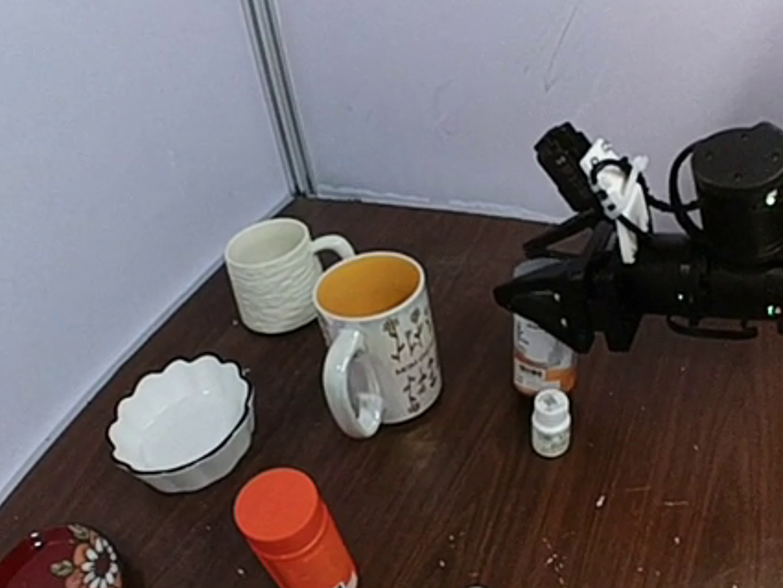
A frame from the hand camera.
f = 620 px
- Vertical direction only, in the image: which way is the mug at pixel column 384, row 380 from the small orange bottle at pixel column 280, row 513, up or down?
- up
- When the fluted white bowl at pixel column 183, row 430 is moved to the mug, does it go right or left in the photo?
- right
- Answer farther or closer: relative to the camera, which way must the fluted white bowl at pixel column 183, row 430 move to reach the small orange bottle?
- closer
